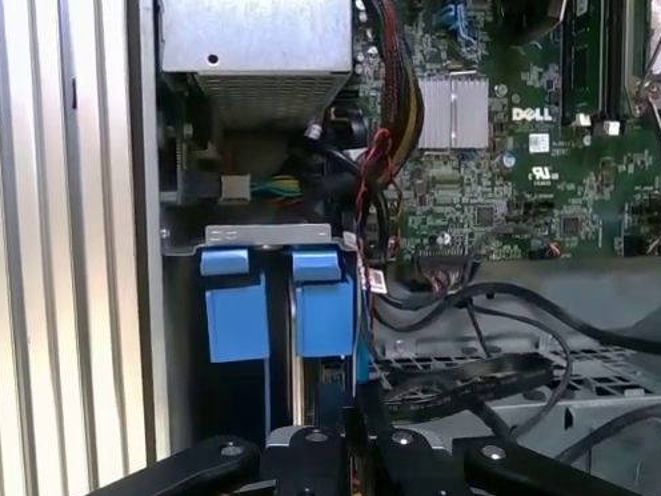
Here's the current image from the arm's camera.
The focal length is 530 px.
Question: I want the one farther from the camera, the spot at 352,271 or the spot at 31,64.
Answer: The spot at 31,64, by depth.

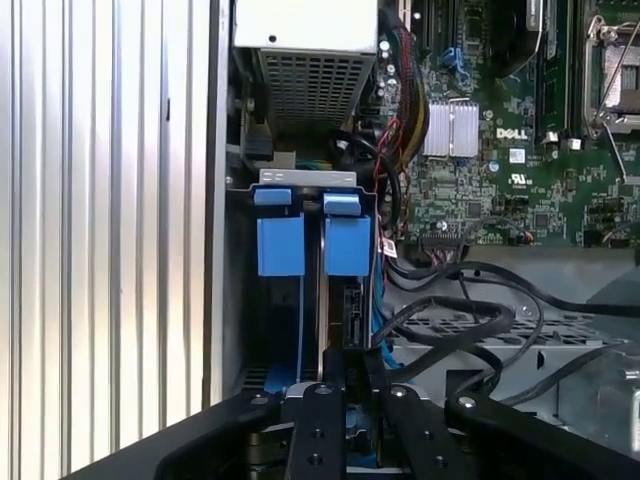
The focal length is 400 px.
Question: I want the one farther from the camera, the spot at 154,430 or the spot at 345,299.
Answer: The spot at 154,430, by depth.

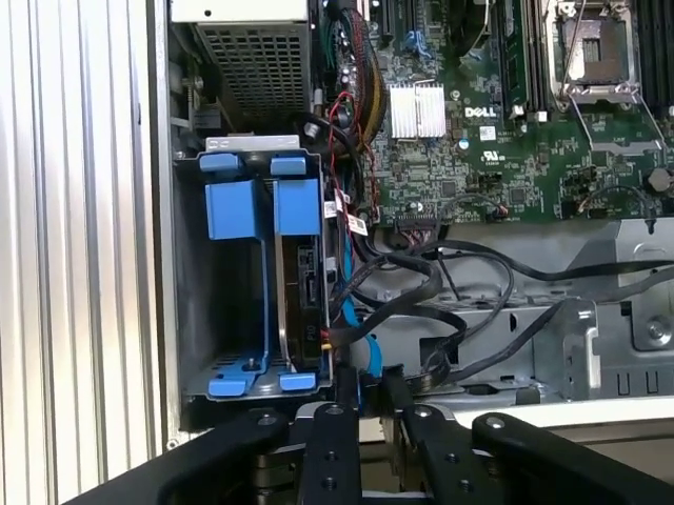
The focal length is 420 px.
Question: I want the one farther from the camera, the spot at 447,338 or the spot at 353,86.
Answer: The spot at 353,86, by depth.

